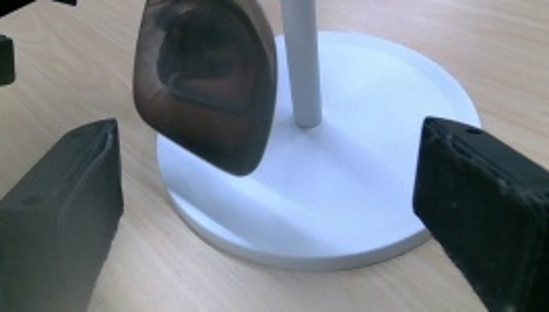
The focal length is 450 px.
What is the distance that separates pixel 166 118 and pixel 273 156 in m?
0.09

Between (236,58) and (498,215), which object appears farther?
(236,58)

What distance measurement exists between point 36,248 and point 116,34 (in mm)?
416

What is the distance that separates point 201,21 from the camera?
194mm

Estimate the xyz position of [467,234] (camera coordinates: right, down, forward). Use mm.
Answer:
(35, 14, 89)

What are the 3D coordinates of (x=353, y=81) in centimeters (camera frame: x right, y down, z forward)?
(5.6, -5.4, 32.6)

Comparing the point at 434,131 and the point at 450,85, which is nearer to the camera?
the point at 434,131

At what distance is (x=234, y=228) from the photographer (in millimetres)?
251

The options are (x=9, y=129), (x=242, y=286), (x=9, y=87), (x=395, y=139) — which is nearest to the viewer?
(x=242, y=286)

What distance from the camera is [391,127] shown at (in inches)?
11.53

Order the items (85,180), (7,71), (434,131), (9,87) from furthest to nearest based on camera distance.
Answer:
(9,87) → (7,71) → (434,131) → (85,180)

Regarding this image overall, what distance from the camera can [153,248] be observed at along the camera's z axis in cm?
25.9

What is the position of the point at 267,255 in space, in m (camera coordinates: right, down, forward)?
(-0.005, 0.051, 0.240)

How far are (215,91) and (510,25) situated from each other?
284 millimetres

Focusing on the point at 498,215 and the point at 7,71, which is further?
the point at 7,71

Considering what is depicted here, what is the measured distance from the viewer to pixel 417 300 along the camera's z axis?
8.97 inches

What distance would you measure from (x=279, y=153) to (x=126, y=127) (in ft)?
0.42

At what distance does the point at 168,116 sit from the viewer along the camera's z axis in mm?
218

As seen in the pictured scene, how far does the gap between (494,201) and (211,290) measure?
0.18 m

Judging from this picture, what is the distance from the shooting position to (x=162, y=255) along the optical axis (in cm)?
25.6

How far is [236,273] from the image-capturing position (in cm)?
24.4

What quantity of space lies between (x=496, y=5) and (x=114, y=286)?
37.5cm

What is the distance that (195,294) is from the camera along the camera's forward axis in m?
0.24
